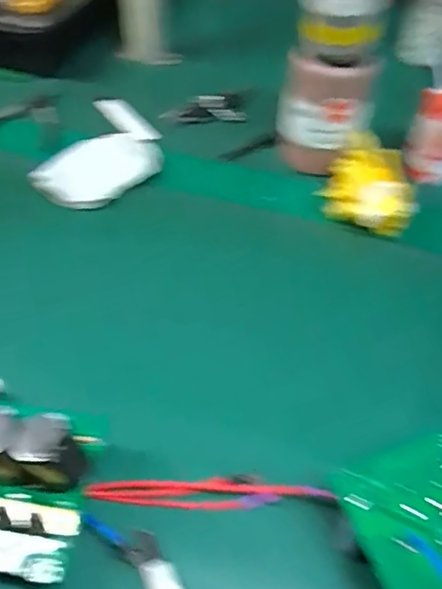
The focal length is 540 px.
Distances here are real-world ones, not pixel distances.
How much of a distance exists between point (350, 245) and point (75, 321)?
309mm

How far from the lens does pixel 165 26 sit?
2.788 feet

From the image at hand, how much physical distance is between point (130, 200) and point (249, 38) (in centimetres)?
42.7

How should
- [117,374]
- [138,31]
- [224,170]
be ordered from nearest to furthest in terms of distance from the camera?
[117,374] < [224,170] < [138,31]

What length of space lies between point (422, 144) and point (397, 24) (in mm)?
362

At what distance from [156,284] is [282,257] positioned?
14.0 centimetres

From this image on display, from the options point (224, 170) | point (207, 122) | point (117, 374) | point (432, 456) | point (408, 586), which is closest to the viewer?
point (408, 586)

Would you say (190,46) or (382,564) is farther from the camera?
(190,46)

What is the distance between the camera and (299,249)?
23.05 inches

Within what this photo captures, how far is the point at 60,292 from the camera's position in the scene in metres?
0.585

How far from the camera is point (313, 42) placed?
22.30 inches

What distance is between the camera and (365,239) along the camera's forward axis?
585mm

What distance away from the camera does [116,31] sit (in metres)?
0.846

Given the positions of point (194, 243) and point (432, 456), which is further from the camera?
point (194, 243)

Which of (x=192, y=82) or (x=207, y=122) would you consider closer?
(x=207, y=122)

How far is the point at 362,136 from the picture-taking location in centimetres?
61.9

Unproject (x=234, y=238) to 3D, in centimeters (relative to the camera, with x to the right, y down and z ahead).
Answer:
(1.4, -6.2, 59.4)

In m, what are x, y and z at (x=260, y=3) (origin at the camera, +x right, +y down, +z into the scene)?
(0.068, -0.503, 0.918)

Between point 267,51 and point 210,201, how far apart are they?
0.386m

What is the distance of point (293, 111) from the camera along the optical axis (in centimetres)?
61.5

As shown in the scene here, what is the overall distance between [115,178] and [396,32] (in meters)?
0.561

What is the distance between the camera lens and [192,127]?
72.2 centimetres

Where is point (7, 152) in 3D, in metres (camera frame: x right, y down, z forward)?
(-0.269, -0.178, 0.665)
